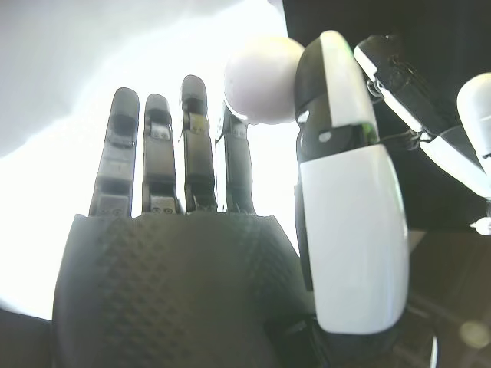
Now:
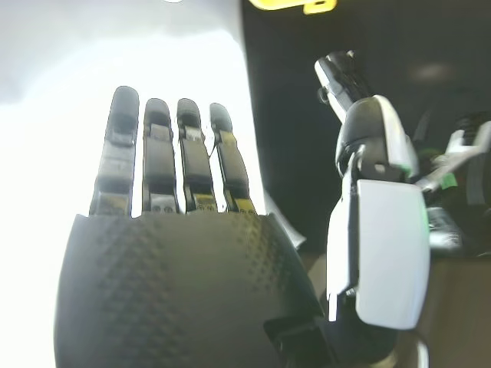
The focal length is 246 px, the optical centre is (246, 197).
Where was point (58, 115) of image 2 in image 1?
[100, 123]
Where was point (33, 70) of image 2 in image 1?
[70, 85]
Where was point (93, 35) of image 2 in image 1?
[117, 36]
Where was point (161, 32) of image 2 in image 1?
[185, 13]
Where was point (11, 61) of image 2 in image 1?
[50, 82]
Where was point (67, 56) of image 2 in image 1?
[97, 64]
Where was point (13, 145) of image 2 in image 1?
[68, 158]
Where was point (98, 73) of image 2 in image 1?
[128, 74]
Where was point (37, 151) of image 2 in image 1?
[88, 160]
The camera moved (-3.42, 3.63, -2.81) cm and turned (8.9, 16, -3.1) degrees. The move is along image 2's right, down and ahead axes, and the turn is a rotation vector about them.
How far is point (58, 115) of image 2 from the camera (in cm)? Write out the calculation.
Same point in image 1: (100, 123)
Lens distortion: too large to triangulate
Estimated depth: about 28.0 cm
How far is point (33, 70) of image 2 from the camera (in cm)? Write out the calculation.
Same point in image 1: (70, 85)
Lens distortion: too large to triangulate
Estimated depth: about 25.4 cm
